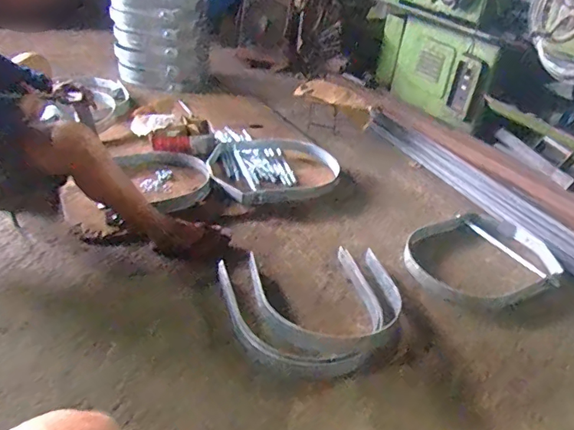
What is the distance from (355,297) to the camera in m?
1.356

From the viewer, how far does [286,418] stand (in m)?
1.020

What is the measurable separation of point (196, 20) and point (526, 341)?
7.617ft

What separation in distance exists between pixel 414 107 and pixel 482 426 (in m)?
1.989

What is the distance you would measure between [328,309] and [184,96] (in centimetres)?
187.3

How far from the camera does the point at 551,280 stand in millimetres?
1485

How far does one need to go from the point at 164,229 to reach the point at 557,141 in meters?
1.688

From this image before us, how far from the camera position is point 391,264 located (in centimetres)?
151.5

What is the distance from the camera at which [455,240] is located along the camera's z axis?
5.393ft

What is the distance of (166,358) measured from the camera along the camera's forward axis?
1.149 m

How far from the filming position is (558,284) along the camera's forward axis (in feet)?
4.836

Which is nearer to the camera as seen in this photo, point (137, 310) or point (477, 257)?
point (137, 310)

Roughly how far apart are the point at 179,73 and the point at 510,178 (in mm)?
1870

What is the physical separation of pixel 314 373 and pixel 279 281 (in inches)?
14.30

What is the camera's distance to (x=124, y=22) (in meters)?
2.626

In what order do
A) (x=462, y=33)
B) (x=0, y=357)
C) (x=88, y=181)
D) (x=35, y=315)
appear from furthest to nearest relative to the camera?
1. (x=462, y=33)
2. (x=88, y=181)
3. (x=35, y=315)
4. (x=0, y=357)

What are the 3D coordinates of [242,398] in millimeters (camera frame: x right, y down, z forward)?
(-97, 403, 1049)

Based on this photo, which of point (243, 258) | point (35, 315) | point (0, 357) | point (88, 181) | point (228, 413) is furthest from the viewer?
point (88, 181)

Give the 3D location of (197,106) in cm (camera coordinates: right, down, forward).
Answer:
(-50.9, -61.7, 269.4)

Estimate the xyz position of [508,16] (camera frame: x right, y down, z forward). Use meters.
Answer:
(0.986, -0.884, 2.052)

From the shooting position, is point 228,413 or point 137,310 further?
point 137,310

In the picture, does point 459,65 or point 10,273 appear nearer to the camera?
point 10,273

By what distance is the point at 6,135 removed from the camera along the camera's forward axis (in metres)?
1.400
